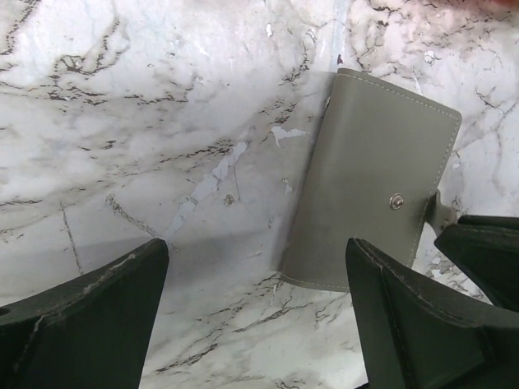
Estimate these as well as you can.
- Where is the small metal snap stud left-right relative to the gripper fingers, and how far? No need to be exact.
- About 7 centimeters right, I think.
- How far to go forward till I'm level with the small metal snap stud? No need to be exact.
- About 4 centimeters.
